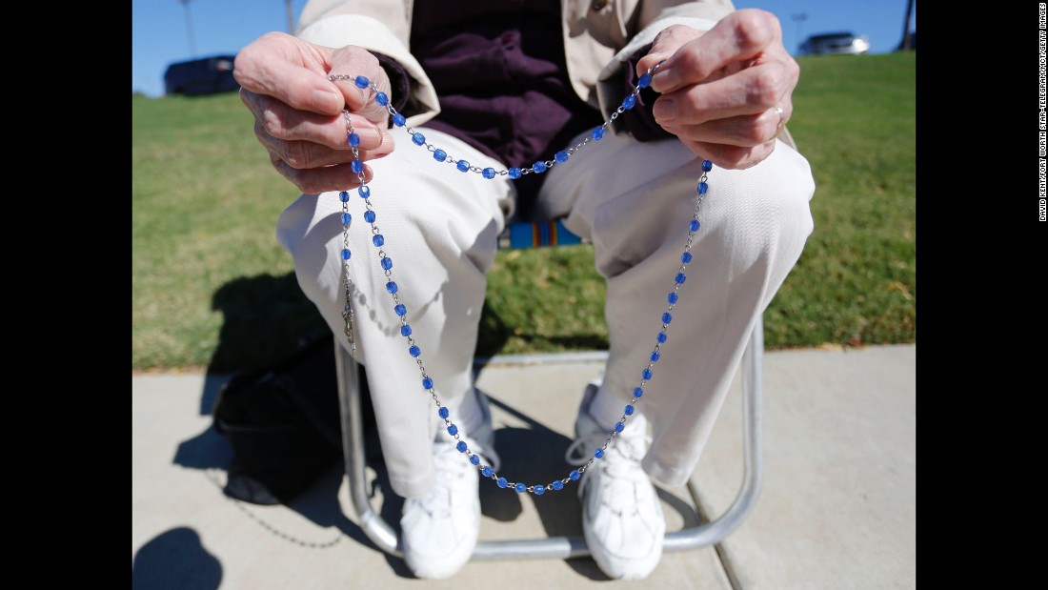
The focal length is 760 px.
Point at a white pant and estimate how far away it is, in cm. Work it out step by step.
Location: (625, 251)
Edge pixels: (306, 293), (796, 259)
Apparent size = sqrt((796 - 306)^2 + (293 - 259)^2) = 491 px
Actual size: about 47.3 cm
Depth = focal length * actual size / apparent size = 760 * 47.3 / 491 = 73.2 cm
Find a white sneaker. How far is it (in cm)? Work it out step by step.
Location: (617, 497)
Edge pixels: (593, 383), (636, 579)
Apparent size = sqrt((636 - 593)^2 + (579 - 383)^2) = 201 px
Actual size: about 21.7 cm
Depth = focal length * actual size / apparent size = 760 * 21.7 / 201 = 82.0 cm
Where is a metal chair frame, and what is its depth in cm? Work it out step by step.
Location: (567, 543)
Edge pixels: (347, 480), (762, 467)
Apparent size = sqrt((762 - 347)^2 + (480 - 467)^2) = 415 px
Actual size: about 44.8 cm
Depth = focal length * actual size / apparent size = 760 * 44.8 / 415 = 82.0 cm
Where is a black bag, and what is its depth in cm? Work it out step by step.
Location: (281, 424)
Edge pixels: (250, 499), (318, 336)
Apparent size = sqrt((318 - 250)^2 + (499 - 336)^2) = 177 px
Actual size: about 21.1 cm
Depth = focal length * actual size / apparent size = 760 * 21.1 / 177 = 90.6 cm
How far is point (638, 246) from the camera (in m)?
0.766
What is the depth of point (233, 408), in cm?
88.8
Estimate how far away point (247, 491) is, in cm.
91.2
